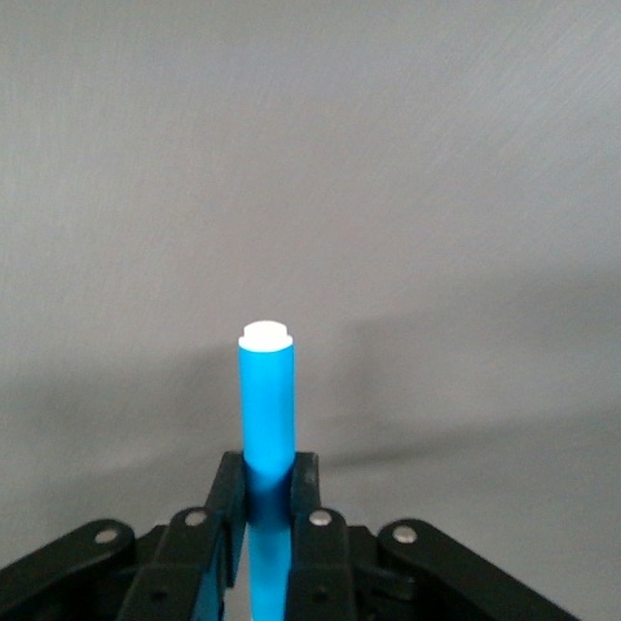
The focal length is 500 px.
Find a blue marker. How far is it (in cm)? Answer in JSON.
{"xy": [267, 346], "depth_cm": 13.3}
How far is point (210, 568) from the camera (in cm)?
10.2
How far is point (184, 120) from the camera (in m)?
0.193
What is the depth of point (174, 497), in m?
0.216
